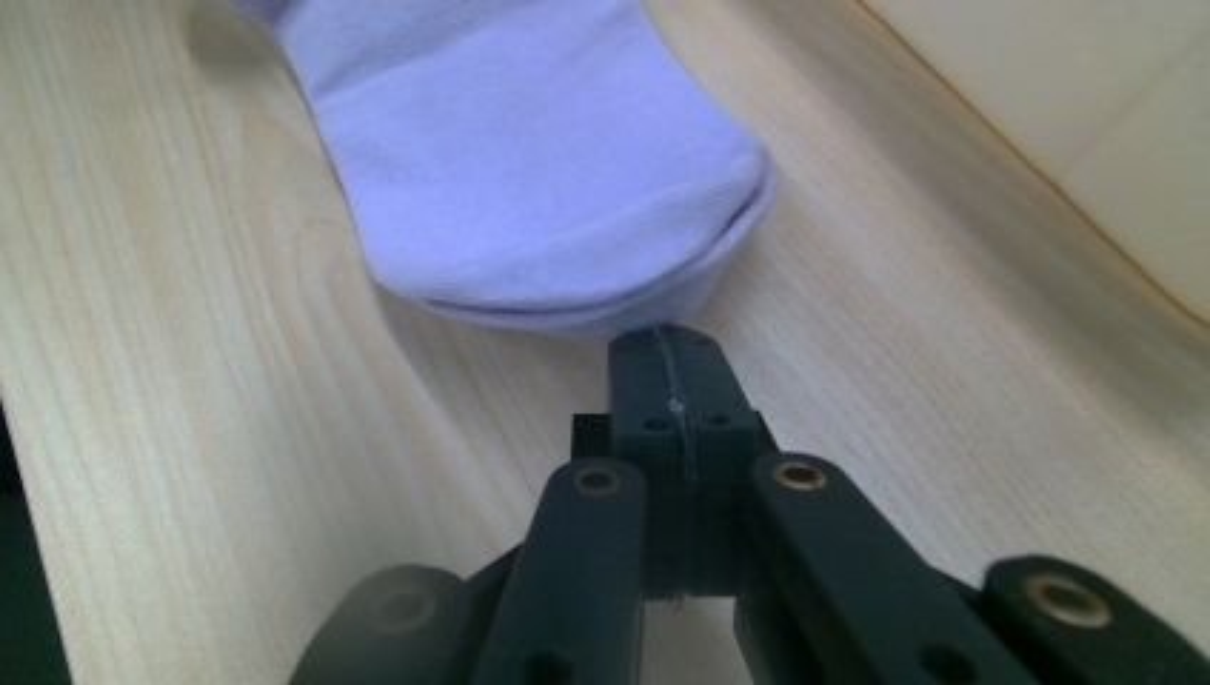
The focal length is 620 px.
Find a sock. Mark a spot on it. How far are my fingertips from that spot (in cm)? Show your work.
Where the fingertips would meet: at (653, 378), depth ~ 11.2 cm
Sock: at (557, 181), depth ~ 12.9 cm
Forward = object depth - fingertip depth = 12.9 - 11.2 = 1.7 cm
Right of the fingertips ~ -1.8 cm
Down from the fingertips ~ -4.0 cm
Distance = sqrt(forward**2 + right**2 + down**2) = sqrt(1.7**2 + (-1.8)**2 + (-4.0)**2) = 4.7 cm
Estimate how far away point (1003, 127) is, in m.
0.137
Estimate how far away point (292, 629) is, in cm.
11.0
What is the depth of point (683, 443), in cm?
7.5
